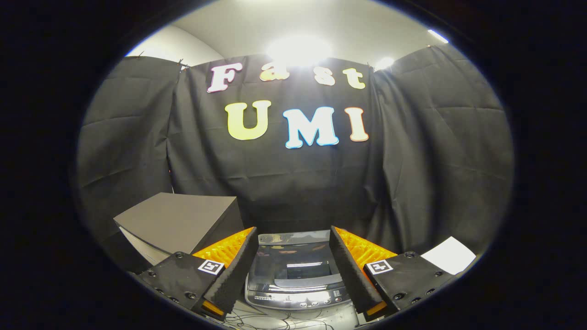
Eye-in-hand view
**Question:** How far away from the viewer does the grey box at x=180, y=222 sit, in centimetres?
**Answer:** 26.8

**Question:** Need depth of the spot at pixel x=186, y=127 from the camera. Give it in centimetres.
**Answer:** 82.8

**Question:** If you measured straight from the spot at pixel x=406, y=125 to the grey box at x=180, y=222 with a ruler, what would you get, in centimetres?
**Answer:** 128.3

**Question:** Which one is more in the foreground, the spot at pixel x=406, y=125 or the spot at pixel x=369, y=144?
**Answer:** spot at pixel x=406, y=125

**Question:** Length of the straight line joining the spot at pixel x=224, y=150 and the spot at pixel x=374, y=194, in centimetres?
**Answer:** 122.1

